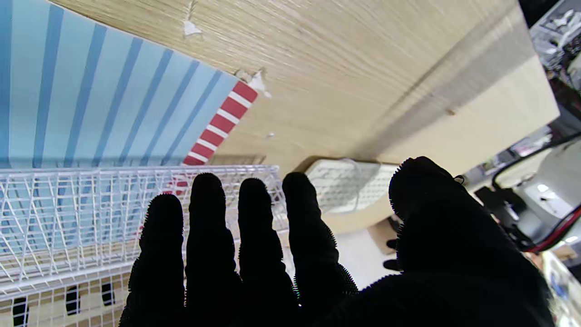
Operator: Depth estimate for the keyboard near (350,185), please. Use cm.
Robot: 42.5 cm
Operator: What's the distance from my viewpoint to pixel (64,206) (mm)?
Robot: 218 mm
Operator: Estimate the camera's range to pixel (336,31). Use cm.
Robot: 18.0 cm
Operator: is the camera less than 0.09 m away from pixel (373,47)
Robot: no
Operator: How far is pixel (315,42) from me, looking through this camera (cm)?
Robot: 18.2 cm
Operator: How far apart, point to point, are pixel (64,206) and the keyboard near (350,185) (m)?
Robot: 0.373 m
